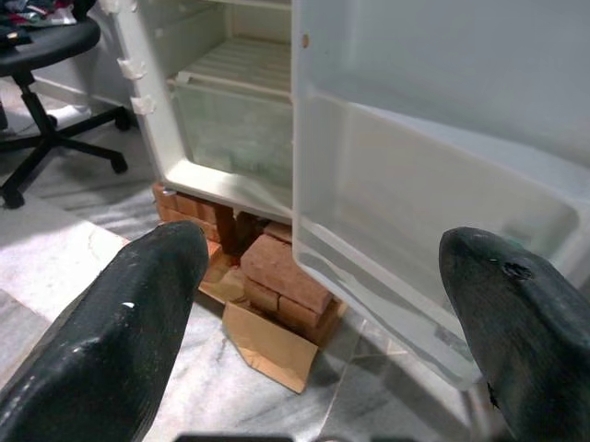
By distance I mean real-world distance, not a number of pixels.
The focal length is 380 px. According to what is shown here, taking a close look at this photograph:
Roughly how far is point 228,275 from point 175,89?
1.617 feet

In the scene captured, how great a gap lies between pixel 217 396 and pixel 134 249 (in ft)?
2.746

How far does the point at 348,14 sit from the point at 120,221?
100.1 cm

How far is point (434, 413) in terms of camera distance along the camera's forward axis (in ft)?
2.585

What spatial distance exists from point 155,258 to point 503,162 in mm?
363

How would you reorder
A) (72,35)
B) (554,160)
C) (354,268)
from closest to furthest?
(554,160)
(354,268)
(72,35)

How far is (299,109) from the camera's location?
493mm

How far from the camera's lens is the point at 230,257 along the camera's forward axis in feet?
3.481

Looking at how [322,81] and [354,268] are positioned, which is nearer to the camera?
[322,81]

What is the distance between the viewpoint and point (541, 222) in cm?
36.5

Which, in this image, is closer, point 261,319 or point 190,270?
point 190,270

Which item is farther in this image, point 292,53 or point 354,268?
point 354,268

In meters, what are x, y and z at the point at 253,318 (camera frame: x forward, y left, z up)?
(0.865, 0.106, -0.221)

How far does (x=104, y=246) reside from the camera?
110.7 cm

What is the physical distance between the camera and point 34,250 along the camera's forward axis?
3.594 feet

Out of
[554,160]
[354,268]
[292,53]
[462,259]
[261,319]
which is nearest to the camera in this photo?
[462,259]

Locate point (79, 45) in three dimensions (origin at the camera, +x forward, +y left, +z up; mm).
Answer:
(1065, 637, 519)

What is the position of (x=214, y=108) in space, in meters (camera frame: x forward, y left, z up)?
(0.847, 0.193, 0.265)

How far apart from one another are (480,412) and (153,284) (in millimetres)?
923

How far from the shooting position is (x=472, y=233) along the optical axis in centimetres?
8.9

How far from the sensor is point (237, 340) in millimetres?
875

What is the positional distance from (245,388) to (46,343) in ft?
2.773

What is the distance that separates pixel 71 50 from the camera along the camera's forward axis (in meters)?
1.055
